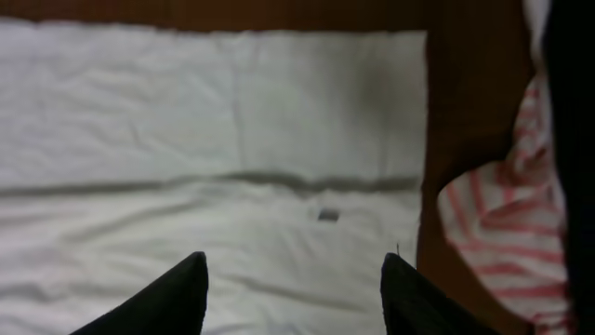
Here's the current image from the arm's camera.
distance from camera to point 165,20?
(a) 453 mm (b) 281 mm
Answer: b
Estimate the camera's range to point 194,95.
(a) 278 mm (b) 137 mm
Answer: a
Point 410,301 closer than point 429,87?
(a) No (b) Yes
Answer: b
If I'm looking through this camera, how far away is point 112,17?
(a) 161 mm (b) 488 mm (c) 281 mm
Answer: c
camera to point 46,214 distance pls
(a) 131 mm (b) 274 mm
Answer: b
